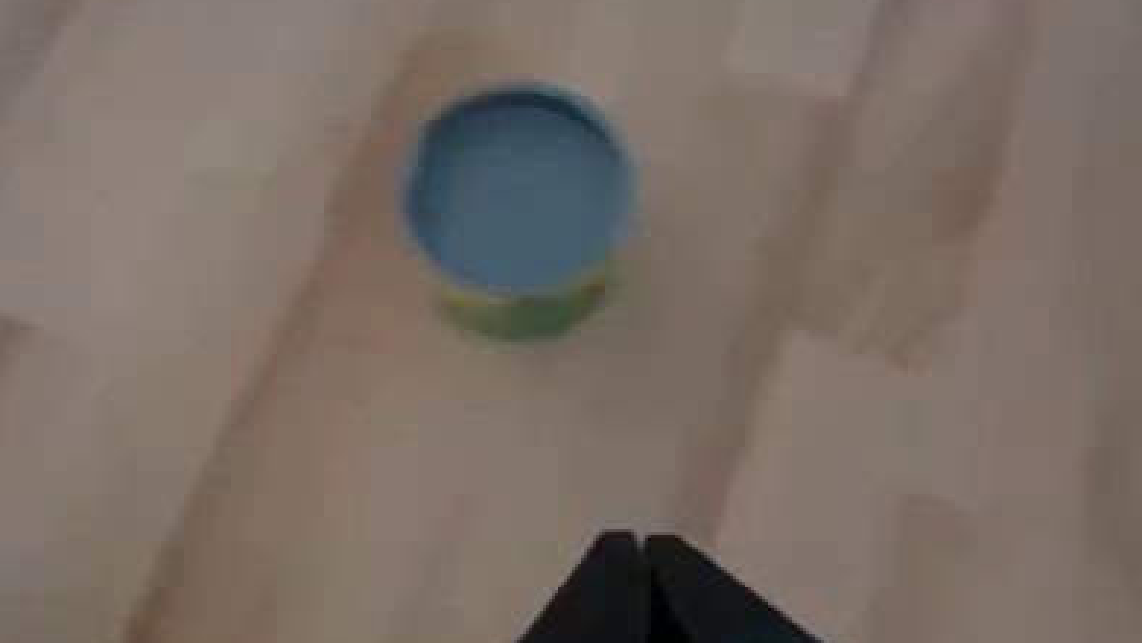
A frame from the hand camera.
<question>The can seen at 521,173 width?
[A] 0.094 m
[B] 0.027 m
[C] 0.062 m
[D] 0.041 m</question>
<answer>C</answer>
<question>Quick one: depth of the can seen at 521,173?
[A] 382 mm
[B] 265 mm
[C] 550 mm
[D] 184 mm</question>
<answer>B</answer>
